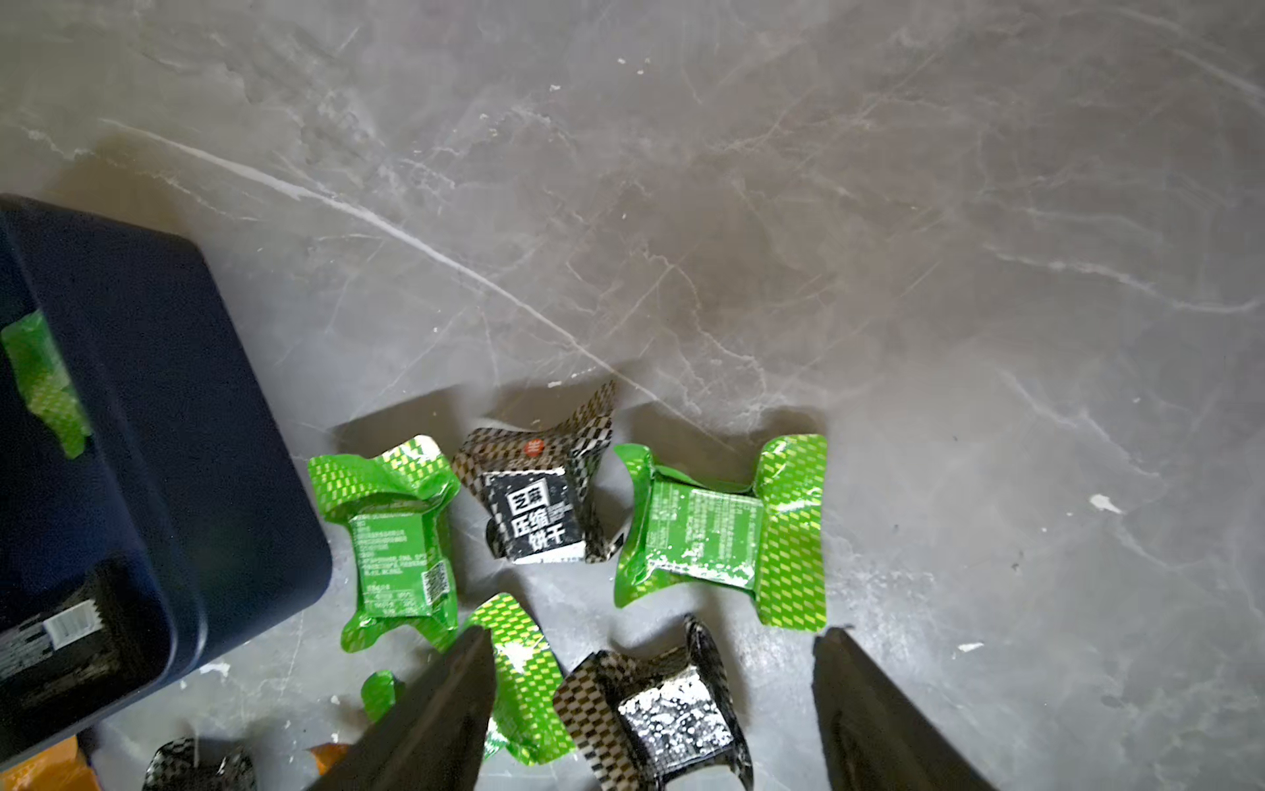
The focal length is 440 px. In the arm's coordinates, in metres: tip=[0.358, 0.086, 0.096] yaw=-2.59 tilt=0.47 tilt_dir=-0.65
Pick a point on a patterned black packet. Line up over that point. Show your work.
Patterned black packet: at (524, 473)
Spot straight below the gripper: (680, 534)
Error right in the image: about -0.055 m
Error up in the image: about 0.022 m
Image right, in the arm's axes = (cos(yaw), sin(yaw)) = (cos(-2.59), sin(-2.59)) = (-0.852, -0.524)
Image up, in the arm's axes = (-sin(yaw), cos(yaw)) = (0.524, -0.852)
Move = error right * image right + error up * image up = -0.055 * (-0.852, -0.524) + 0.022 * (0.524, -0.852) = (0.058, 0.010) m
Target = tip + move = (0.358, 0.086) + (0.058, 0.010) = (0.416, 0.096) m
Length of the move = sqrt(0.058^2 + 0.010^2) = 0.059 m
Lined up already (within 0.02 m)? 0.059 >= 0.02, so no
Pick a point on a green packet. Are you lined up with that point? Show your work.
Green packet: at (727, 534)
Spot straight below the gripper: (680, 534)
Error right in the image: about 0.018 m
Error up in the image: about 0.001 m
Image right, in the arm's axes = (cos(yaw), sin(yaw)) = (cos(-2.59), sin(-2.59)) = (-0.852, -0.524)
Image up, in the arm's axes = (-sin(yaw), cos(yaw)) = (0.524, -0.852)
Move = error right * image right + error up * image up = 0.018 * (-0.852, -0.524) + 0.001 * (0.524, -0.852) = (-0.015, -0.010) m
Target = tip + move = (0.358, 0.086) + (-0.015, -0.010) = (0.343, 0.076) m
Length of the move = sqrt((-0.015)^2 + (-0.010)^2) = 0.018 m
Lined up (within 0.02 m)? 0.018 < 0.02, so yes
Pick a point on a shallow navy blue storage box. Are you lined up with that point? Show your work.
Shallow navy blue storage box: at (182, 501)
Spot straight below the gripper: (680, 534)
Error right in the image: about -0.181 m
Error up in the image: about 0.011 m
Image right, in the arm's axes = (cos(yaw), sin(yaw)) = (cos(-2.59), sin(-2.59)) = (-0.852, -0.524)
Image up, in the arm's axes = (-sin(yaw), cos(yaw)) = (0.524, -0.852)
Move = error right * image right + error up * image up = -0.181 * (-0.852, -0.524) + 0.011 * (0.524, -0.852) = (0.160, 0.085) m
Target = tip + move = (0.358, 0.086) + (0.160, 0.085) = (0.518, 0.171) m
Length of the move = sqrt(0.160^2 + 0.085^2) = 0.181 m
Lined up (within 0.02 m)? 0.181 >= 0.02, so no
